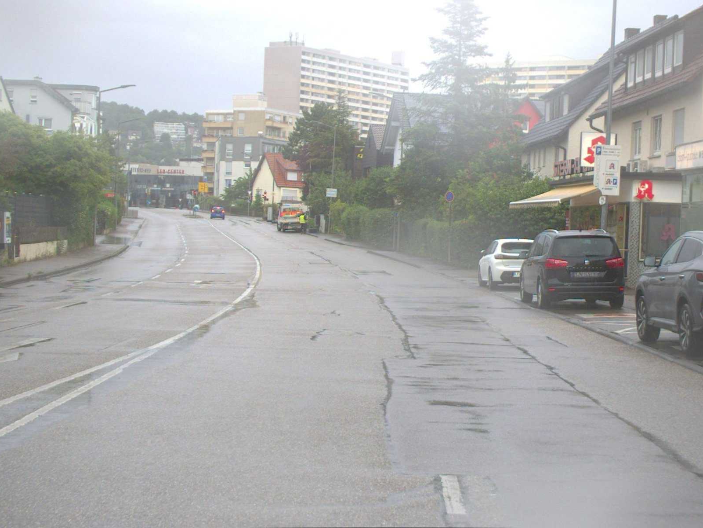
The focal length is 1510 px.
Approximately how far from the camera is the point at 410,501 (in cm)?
899

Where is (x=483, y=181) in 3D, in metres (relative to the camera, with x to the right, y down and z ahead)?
(6.54, -4.04, 74.68)

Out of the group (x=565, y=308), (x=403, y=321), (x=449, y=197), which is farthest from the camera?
(x=449, y=197)

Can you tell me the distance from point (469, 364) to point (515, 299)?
56.6 ft

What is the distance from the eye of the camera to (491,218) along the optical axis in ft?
198

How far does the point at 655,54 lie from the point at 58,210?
27723 millimetres

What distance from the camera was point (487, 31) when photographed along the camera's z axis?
78237 millimetres

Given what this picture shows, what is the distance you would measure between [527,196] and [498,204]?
1228 millimetres

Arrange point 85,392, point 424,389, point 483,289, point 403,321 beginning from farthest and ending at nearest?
point 483,289
point 403,321
point 424,389
point 85,392

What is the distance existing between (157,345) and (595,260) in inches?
571

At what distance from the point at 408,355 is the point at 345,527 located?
11.7 meters

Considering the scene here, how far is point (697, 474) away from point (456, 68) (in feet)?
227

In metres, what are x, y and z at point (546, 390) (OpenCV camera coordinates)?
(1.98, 1.27, 15.29)

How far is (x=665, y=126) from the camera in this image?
50.3 meters

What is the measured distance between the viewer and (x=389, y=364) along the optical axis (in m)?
18.4

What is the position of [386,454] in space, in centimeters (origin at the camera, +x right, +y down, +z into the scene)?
(26, 137, 1093)

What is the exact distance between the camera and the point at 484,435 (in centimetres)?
1192

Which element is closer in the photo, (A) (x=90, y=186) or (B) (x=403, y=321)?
(B) (x=403, y=321)

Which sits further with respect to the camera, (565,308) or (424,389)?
(565,308)

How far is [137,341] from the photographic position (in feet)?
68.6

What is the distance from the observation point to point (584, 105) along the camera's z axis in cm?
6807

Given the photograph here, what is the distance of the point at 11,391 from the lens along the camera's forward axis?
14623 mm

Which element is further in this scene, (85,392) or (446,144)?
(446,144)
